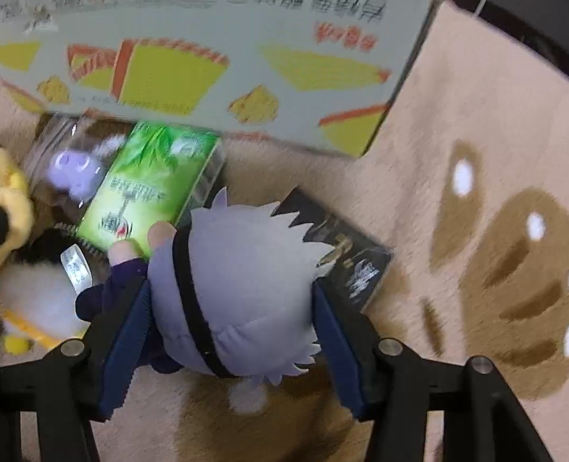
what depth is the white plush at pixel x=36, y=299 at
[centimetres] Looks like 15.4 centimetres.
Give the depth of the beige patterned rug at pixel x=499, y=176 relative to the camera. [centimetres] Maybe 20.3 centimetres.
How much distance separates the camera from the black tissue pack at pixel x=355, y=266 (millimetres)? Looks like 158 millimetres.
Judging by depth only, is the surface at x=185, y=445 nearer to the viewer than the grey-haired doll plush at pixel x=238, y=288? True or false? false
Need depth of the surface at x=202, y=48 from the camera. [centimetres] I'd estimate 11.8 centimetres.
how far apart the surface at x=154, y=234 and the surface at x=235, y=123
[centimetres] Looks like 7.9 centimetres.
